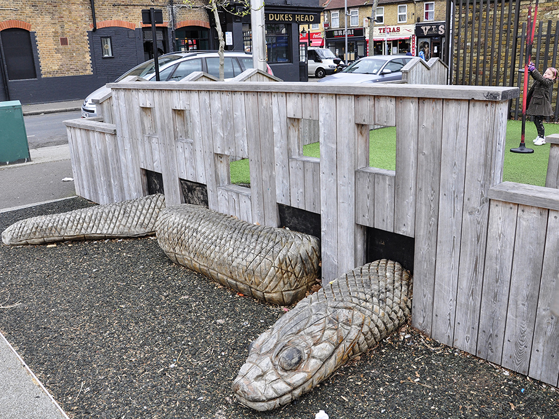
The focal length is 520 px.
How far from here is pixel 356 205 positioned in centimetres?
397

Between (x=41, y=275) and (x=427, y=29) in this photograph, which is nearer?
(x=41, y=275)

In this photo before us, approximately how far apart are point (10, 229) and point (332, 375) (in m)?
4.22

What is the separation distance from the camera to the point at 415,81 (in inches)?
454

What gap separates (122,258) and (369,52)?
765 inches

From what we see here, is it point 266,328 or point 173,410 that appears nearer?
point 173,410

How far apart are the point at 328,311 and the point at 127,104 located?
4.05 m

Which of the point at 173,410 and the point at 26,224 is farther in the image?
the point at 26,224

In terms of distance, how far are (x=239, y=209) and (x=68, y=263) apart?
180cm

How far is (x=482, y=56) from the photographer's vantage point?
11.4m

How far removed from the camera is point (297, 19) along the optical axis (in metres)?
27.2

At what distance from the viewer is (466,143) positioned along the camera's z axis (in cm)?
317

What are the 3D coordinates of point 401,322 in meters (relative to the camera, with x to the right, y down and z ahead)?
(0.87, 0.80, 3.73)

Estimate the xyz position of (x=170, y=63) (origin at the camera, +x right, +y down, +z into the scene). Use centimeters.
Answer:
(-271, -364, 1308)

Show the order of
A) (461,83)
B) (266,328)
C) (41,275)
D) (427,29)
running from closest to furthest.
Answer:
(266,328)
(41,275)
(461,83)
(427,29)

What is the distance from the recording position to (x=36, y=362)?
3.56m

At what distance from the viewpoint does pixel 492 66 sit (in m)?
10.9

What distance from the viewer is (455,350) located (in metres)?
3.53

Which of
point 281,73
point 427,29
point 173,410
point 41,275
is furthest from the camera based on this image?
point 427,29

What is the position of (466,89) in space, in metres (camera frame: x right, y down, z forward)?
(1.11, -0.71, 3.10)

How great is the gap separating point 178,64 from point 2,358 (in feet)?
34.8

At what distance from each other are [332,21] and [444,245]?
1907 inches

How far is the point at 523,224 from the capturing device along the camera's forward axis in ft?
10.0
